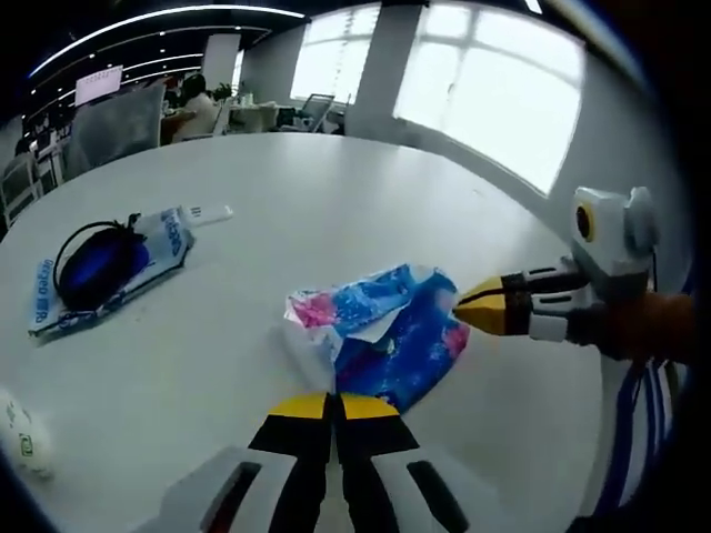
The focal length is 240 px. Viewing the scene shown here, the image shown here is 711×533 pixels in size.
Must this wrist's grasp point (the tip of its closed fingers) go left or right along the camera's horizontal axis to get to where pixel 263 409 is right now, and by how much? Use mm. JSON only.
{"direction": "left", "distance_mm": 50}

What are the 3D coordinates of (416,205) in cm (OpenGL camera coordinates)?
(11.6, 12.6, -37.1)

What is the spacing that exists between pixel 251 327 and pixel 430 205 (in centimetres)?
35.5

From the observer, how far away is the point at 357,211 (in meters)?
0.314

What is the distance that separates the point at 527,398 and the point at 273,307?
0.249 meters

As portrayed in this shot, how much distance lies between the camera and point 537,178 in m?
1.185

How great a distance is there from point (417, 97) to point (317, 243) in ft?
7.838

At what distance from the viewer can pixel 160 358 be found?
5.01 inches

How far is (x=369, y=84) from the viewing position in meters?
1.881

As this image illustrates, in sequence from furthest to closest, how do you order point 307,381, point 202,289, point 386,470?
point 202,289
point 307,381
point 386,470

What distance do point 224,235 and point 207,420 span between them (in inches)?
7.48

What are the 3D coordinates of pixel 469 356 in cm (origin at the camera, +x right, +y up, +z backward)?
(10.8, -6.7, -18.0)

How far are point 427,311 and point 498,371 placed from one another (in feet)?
0.333

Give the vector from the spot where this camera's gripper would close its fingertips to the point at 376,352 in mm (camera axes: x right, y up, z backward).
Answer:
(19, 10, -4)

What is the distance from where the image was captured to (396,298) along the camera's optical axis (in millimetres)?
150

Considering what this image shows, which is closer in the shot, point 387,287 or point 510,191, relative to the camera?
point 387,287

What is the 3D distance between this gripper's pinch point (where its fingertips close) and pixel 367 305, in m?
0.042

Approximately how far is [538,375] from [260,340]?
0.896ft

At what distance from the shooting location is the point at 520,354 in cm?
19.0

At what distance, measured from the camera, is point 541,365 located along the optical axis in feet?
0.601

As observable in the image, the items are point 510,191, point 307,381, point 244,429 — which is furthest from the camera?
point 510,191

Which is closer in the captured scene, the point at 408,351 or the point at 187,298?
the point at 408,351

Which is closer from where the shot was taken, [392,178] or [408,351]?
[408,351]

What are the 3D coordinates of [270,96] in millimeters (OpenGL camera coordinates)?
(-1320, 3198, -2980)

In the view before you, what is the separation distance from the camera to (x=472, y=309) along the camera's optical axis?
16.6 cm

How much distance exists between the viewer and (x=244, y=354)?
0.489 ft

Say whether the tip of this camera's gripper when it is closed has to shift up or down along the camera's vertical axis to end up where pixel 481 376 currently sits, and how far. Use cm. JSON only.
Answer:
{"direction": "down", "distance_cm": 3.2}
